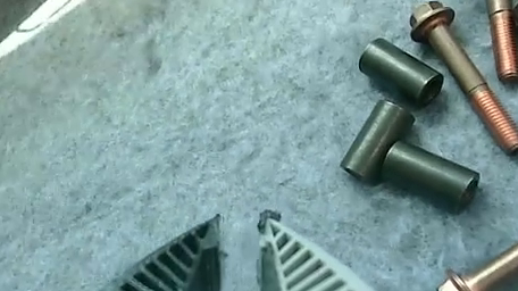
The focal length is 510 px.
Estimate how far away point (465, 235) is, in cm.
20.5
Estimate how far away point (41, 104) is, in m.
0.352
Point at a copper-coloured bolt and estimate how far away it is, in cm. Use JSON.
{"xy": [431, 18], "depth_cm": 22.5}
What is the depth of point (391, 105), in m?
0.219
